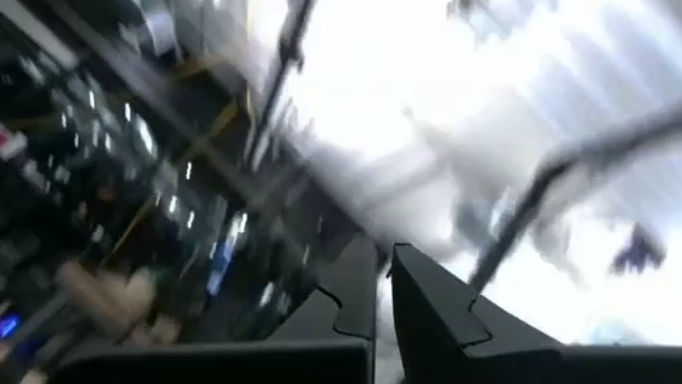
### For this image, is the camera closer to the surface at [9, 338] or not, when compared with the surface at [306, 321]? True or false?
False.

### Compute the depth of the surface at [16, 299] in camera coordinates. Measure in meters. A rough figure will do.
Estimated at 2.2 metres.

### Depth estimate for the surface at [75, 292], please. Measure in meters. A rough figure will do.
1.8 metres or so.

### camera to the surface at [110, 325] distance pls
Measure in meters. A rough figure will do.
Roughly 1.8 metres.

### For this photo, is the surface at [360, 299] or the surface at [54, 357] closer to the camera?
That's the surface at [360, 299].

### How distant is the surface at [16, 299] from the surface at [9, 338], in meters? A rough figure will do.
Approximately 0.4 metres.

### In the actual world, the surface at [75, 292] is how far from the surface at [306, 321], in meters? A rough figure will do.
Around 2.1 metres.

